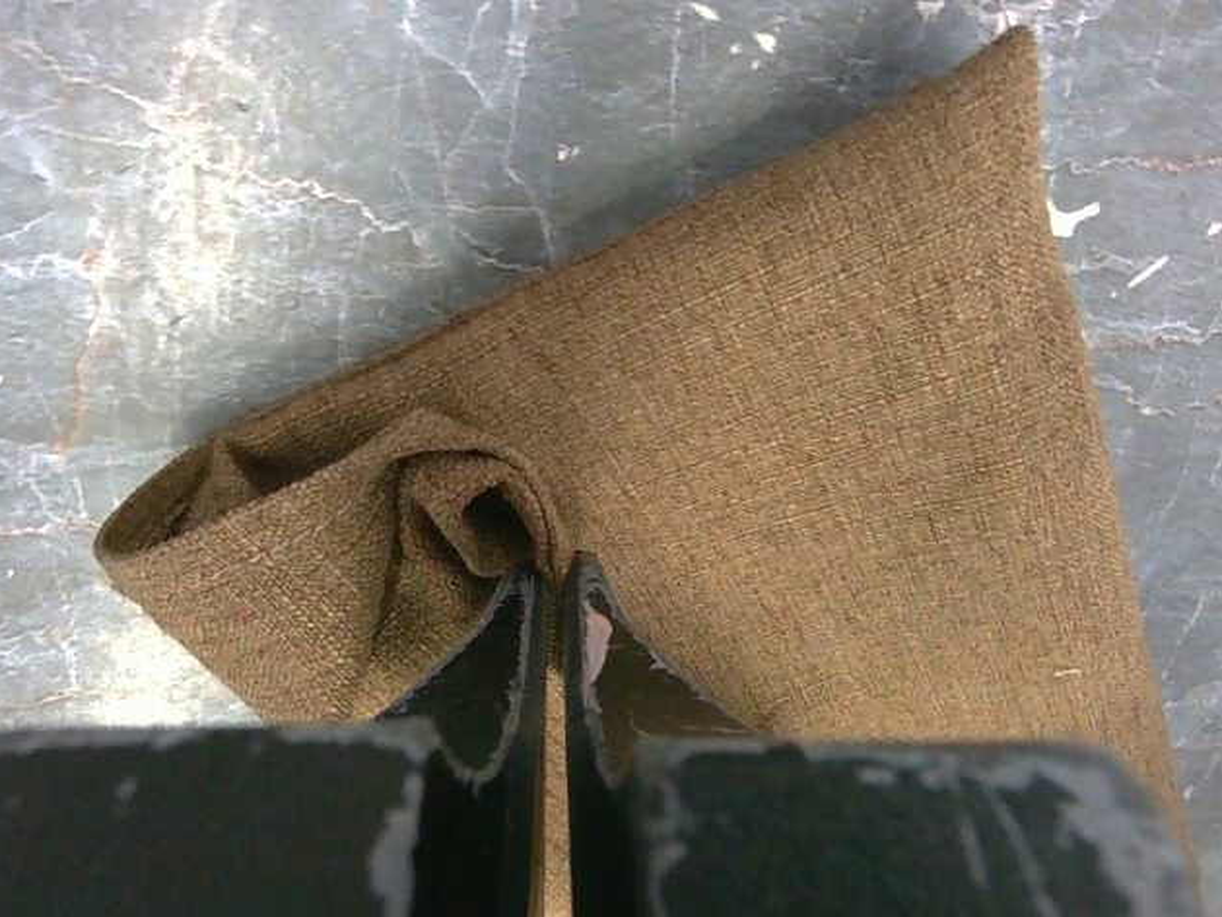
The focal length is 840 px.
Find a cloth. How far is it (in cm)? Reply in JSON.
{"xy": [770, 408], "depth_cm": 14.6}
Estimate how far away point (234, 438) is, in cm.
14.1
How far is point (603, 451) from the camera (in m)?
0.148
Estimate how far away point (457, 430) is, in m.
0.137
